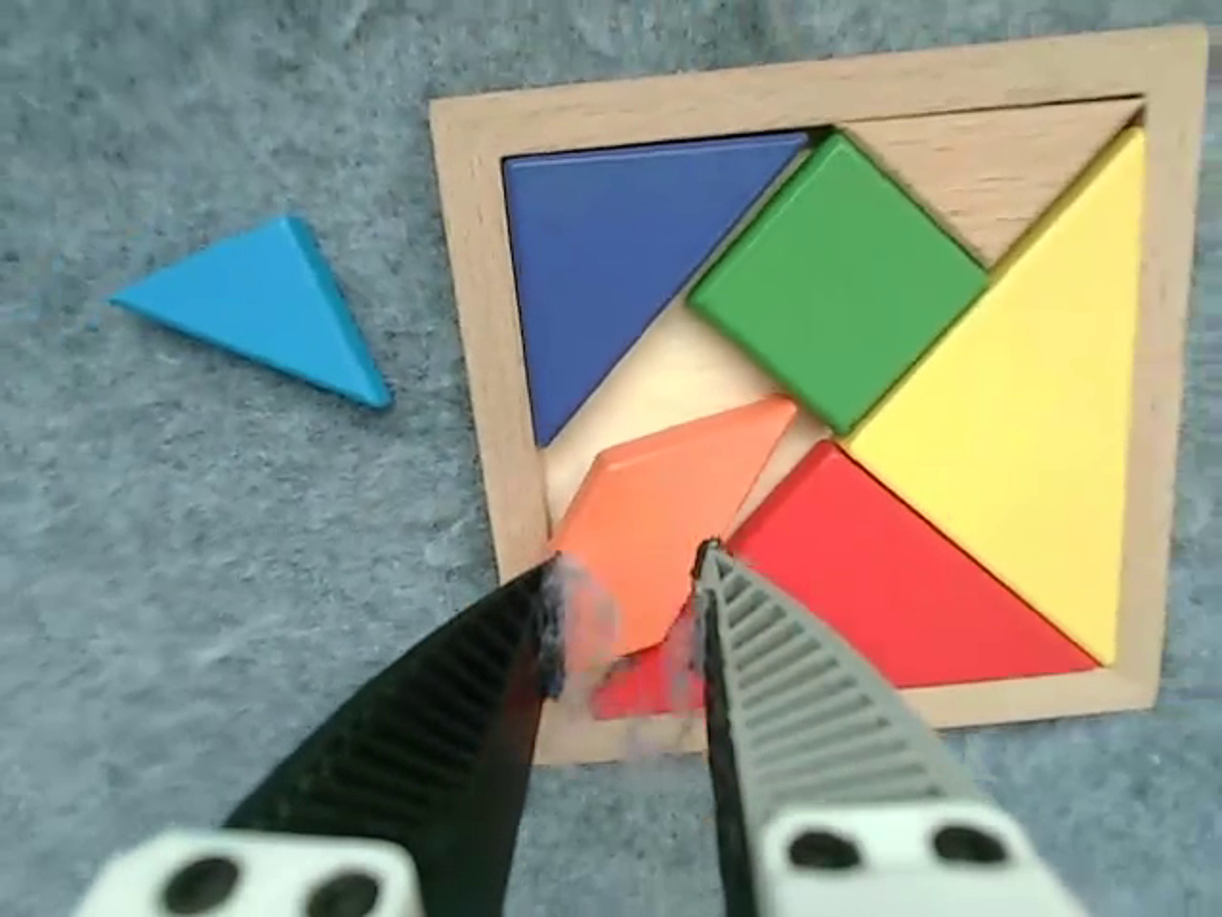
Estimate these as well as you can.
Q: Which side edge of the image is the green square not nearer to than the blue triangle at (256, 295), right or left?
A. left
B. right
A: A
Q: With x increasing to the right across the image, is the x-coordinate of the blue triangle at (256, 295) less than that of the green square?
A. yes
B. no
A: A
Q: With scissors working down from the picture's top, which of the red triangle at (829, 535) or the green square do they reach first?
A. the green square
B. the red triangle
A: A
Q: When the big yellow triangle at (999, 438) is dragged toward the photo's centre, which side of it leads, right or left?
A. right
B. left
A: B
Q: Cutting away the image from the bottom up, is the red triangle at (829, 535) gone before the green square?
A. yes
B. no
A: A
Q: Using clock directions with 12 straight ahead, is the big yellow triangle at (999, 438) nearer 9 o'clock or 3 o'clock for someone in front of the camera facing it?
A. 9 o'clock
B. 3 o'clock
A: A
